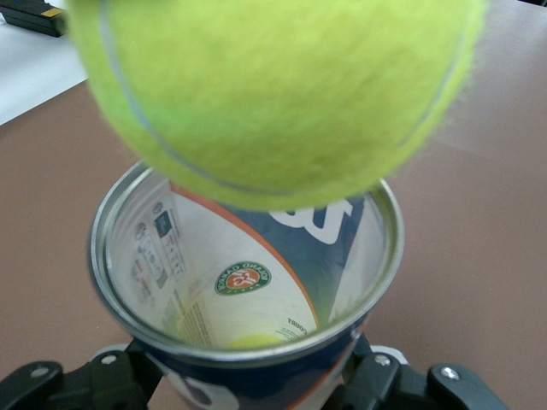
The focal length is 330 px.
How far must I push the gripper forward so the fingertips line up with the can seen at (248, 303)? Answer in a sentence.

Along where the gripper points, the separation between its tips and the can seen at (248, 303) is 3.5 cm.

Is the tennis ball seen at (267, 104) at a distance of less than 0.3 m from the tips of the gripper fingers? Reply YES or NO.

YES

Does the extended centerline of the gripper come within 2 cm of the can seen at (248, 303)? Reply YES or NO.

YES

